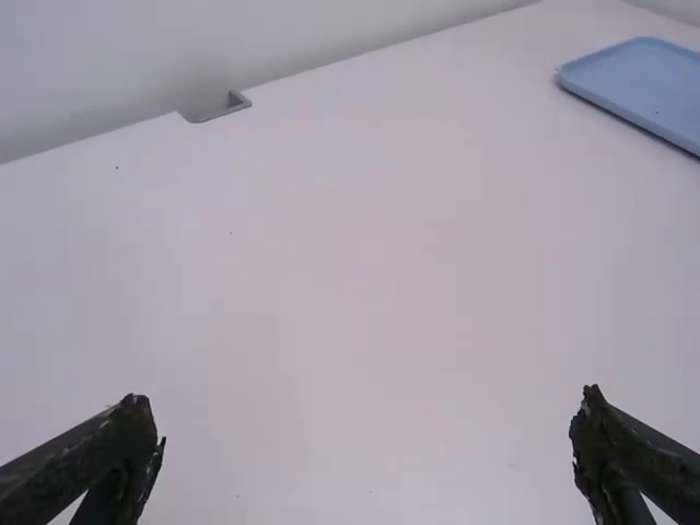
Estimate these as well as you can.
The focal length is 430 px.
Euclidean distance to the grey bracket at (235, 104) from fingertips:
41.6 centimetres.
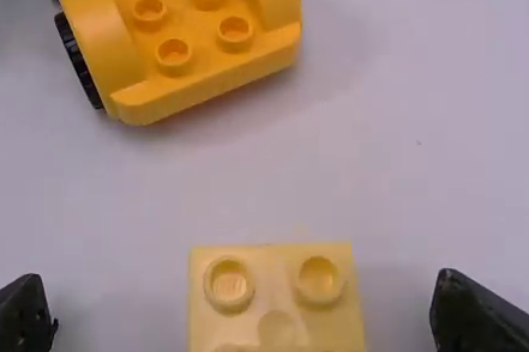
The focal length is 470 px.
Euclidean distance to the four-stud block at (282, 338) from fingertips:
1.4 centimetres.
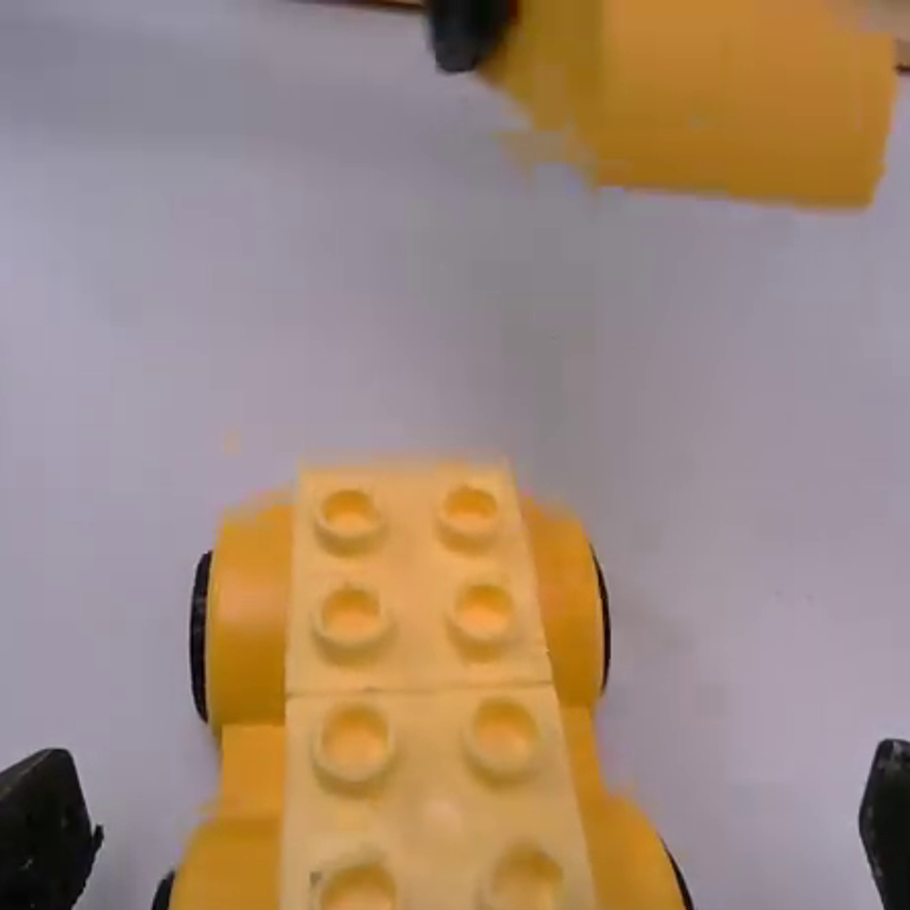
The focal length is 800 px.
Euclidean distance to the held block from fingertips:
7.8 centimetres.
